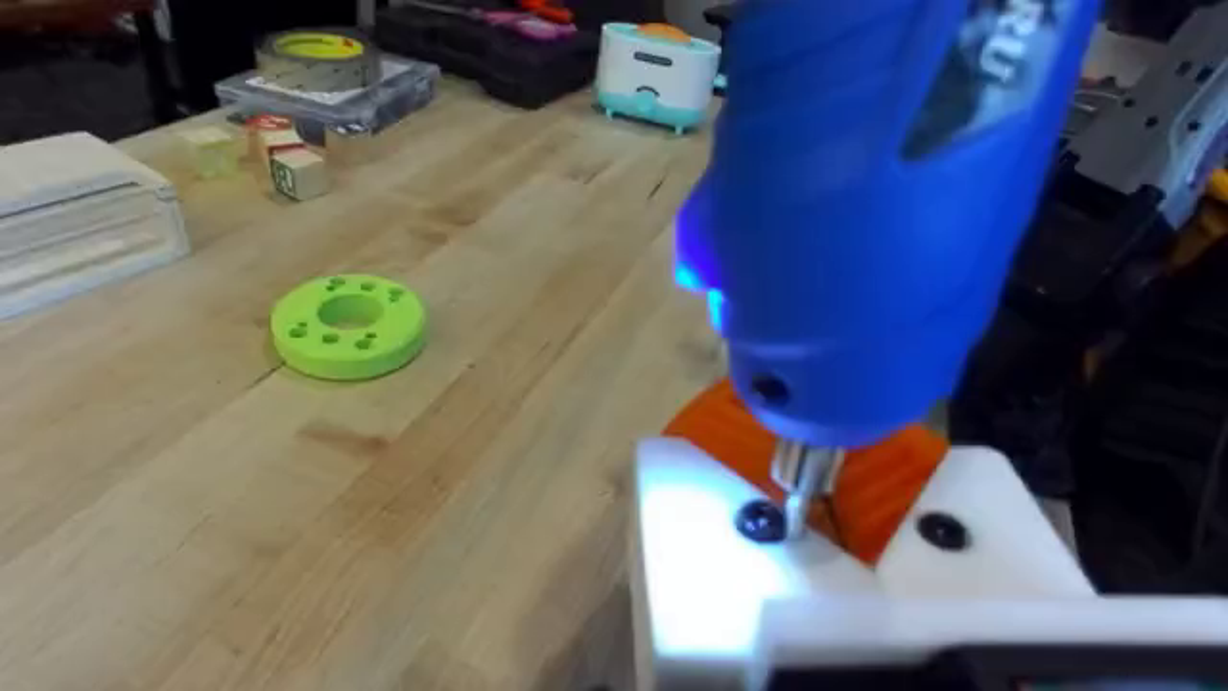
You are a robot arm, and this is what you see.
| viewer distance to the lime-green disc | 43.8 cm |
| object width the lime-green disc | 8.6 cm |
